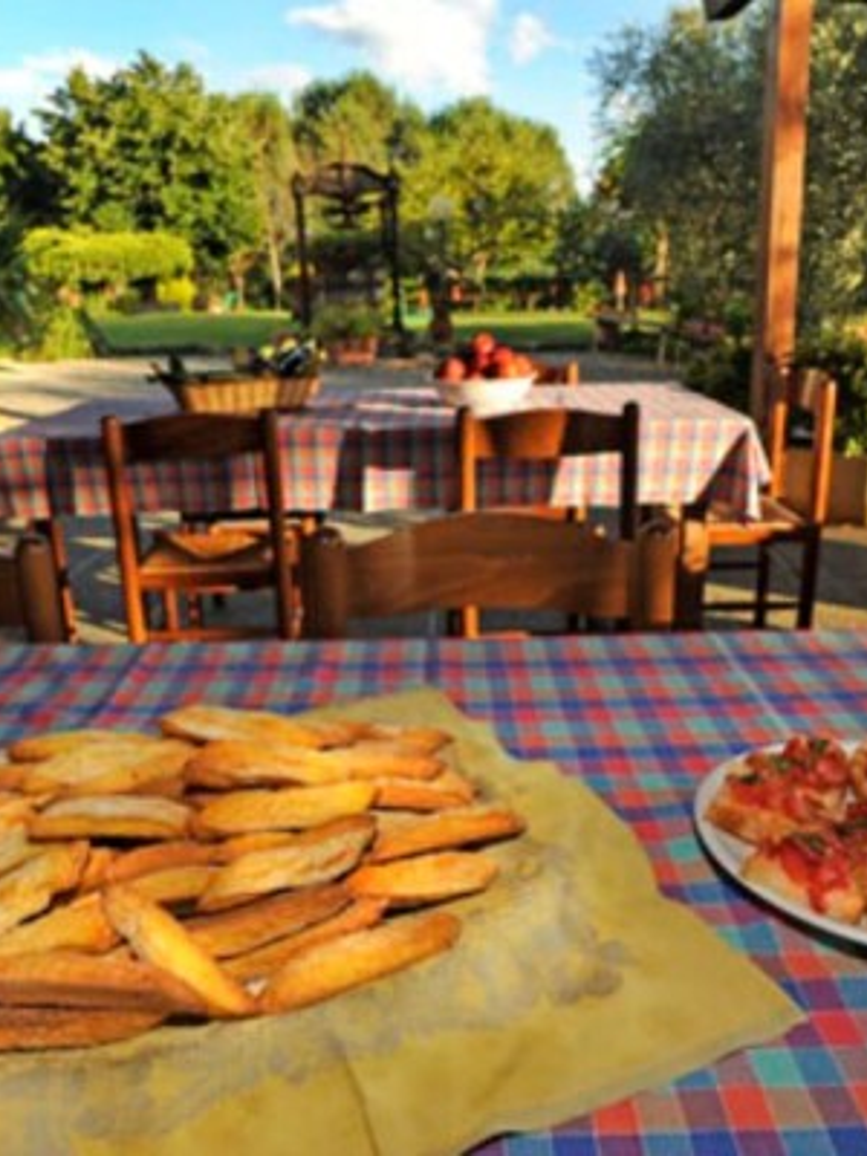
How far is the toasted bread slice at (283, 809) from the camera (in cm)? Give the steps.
Opposite edges: (193, 818), (374, 801)
True size ≈ 11.5 cm
Size in pixels = √((374 - 193)² + (818 - 801)²) = 182 px
Focal length ≈ 950 px
Depth = focal length × true size / size in pixels = 950 × 11.5 / 182 = 60.0 cm
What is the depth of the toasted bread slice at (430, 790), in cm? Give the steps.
Opposite edges: (374, 797), (474, 790)
True size ≈ 6.8 cm
Size in pixels = √((474 - 374)² + (797 - 790)²) = 100 px
Depth = focal length × true size / size in pixels = 950 × 6.8 / 100 = 64.6 cm
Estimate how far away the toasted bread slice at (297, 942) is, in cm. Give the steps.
Opposite edges: (230, 974), (386, 903)
True size ≈ 9.4 cm
Size in pixels = √((386 - 230)² + (974 - 903)²) = 171 px
Depth = focal length × true size / size in pixels = 950 × 9.4 / 171 = 52.2 cm
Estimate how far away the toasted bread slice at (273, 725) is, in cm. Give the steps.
Opposite edges: (160, 722), (360, 731)
True size ≈ 15.4 cm
Size in pixels = √((360 - 160)² + (731 - 722)²) = 200 px
Depth = focal length × true size / size in pixels = 950 × 15.4 / 200 = 73.2 cm
